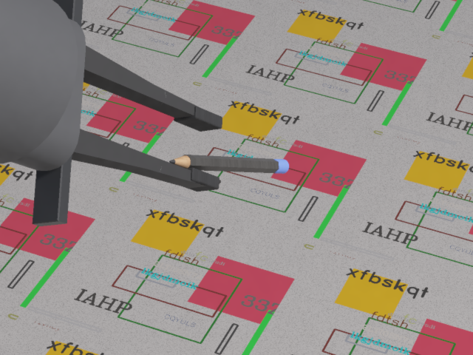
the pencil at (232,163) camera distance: 0.79m
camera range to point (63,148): 0.68m
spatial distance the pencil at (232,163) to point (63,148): 0.13m
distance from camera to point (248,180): 2.26m
